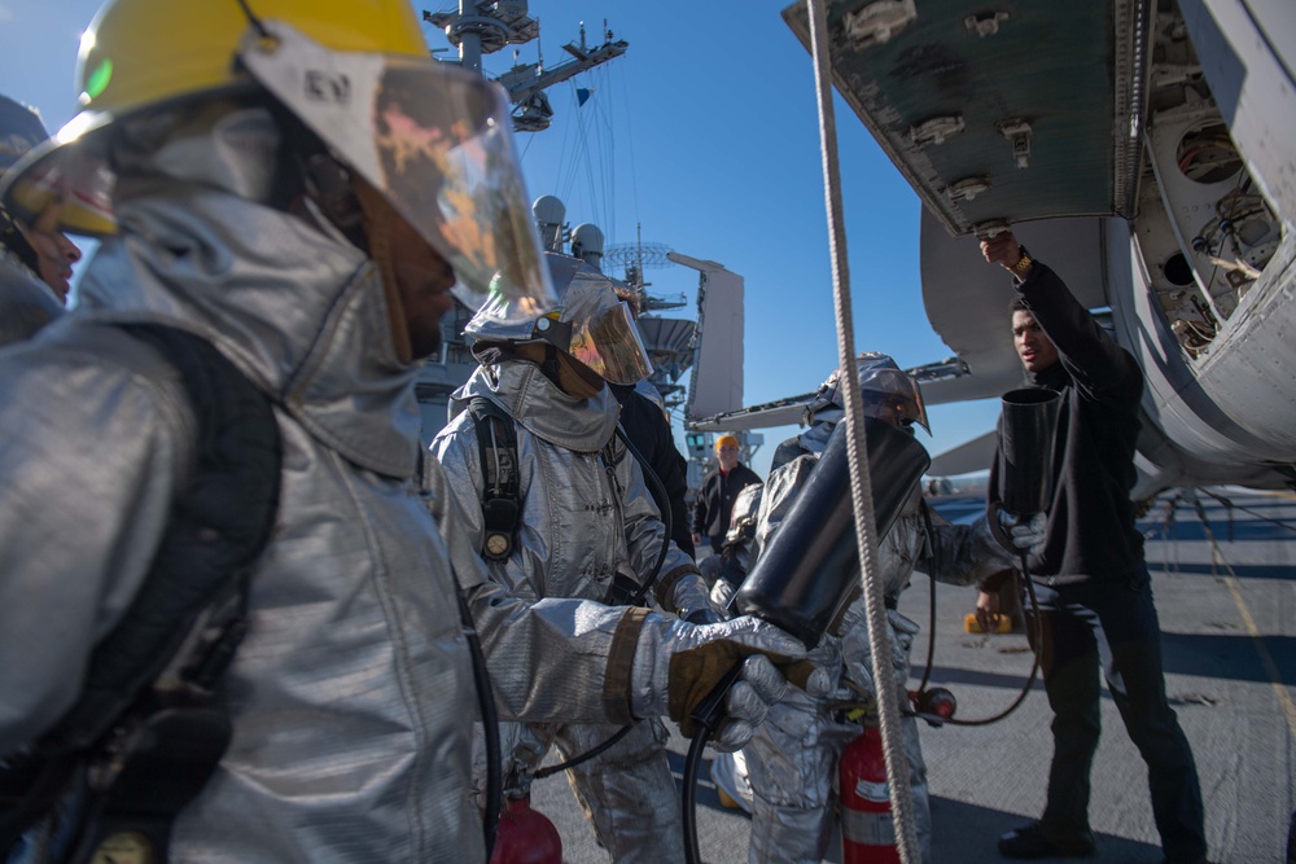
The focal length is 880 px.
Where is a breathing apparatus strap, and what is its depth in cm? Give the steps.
Location: (497, 478)
Endpoints: (489, 399), (504, 560)
Apparent size = √((504 − 489)² + (560 − 399)²) = 162 px
Actual size ≈ 28.0 cm
Distance from the camera = focal length × actual size ÷ apparent size = 880 × 28.0 ÷ 162 = 152.1 cm
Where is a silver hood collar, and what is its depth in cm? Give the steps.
Location: (267, 310)
Endpoints: (117, 201), (417, 419)
Apparent size = √((417 − 117)² + (419 − 201)²) = 371 px
Actual size ≈ 30.0 cm
Distance from the camera = focal length × actual size ÷ apparent size = 880 × 30.0 ÷ 371 = 71.2 cm
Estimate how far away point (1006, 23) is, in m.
1.210
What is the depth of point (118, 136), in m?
0.723
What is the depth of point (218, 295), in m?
0.692
